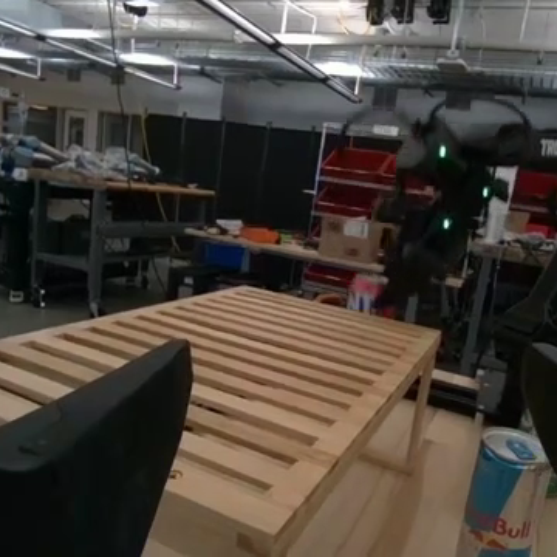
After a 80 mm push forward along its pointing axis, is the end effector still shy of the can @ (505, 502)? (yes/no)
yes
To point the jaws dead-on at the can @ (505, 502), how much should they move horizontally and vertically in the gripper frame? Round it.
right: 12 cm and down: 22 cm
